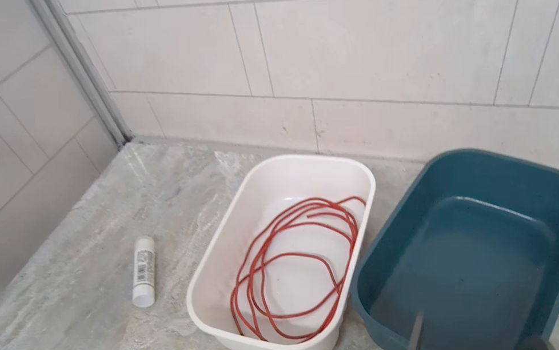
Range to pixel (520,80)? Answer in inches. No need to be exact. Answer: 18 inches
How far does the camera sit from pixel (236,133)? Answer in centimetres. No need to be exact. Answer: 69 centimetres
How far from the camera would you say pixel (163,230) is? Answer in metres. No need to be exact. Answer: 0.56 metres
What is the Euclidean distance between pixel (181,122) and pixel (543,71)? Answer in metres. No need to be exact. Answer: 0.54 metres
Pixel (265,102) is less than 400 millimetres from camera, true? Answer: nope
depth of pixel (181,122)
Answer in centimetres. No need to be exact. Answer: 72 centimetres
